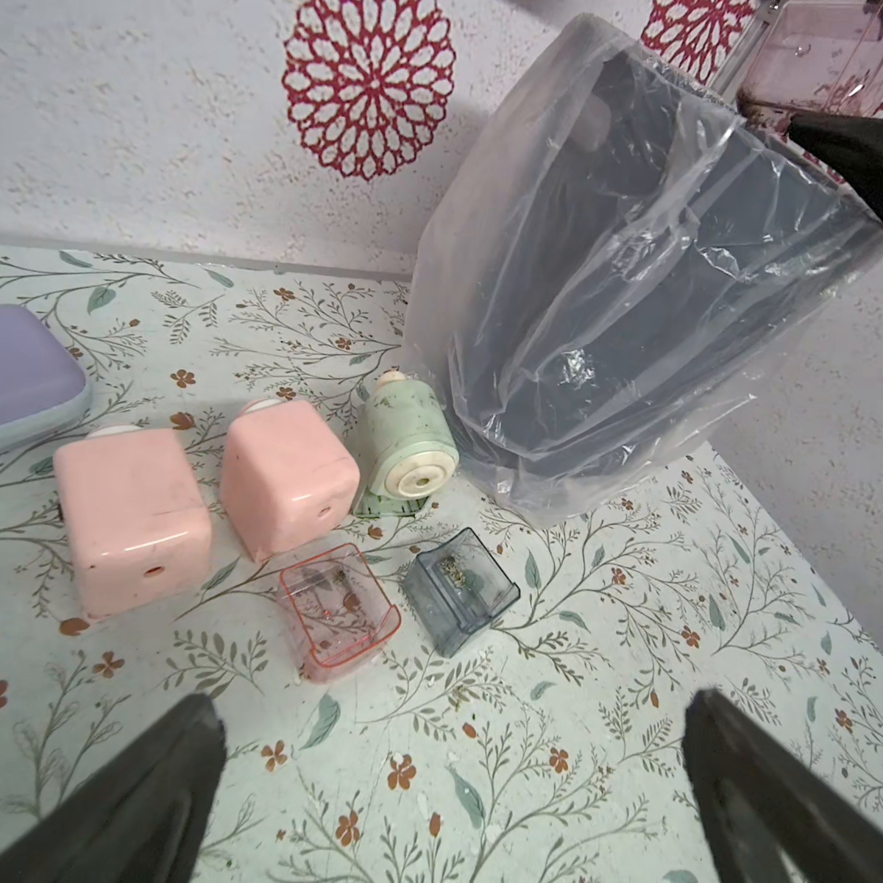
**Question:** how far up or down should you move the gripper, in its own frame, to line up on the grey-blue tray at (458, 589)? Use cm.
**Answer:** down: 14.6 cm

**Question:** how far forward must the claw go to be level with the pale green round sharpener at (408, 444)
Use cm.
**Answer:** 20.4 cm

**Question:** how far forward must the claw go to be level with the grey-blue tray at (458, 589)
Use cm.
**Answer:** 18.8 cm

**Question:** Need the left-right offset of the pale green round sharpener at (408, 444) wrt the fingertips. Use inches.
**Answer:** left: 1.4 in

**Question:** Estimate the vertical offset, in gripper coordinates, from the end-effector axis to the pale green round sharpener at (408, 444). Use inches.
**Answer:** down: 2.0 in

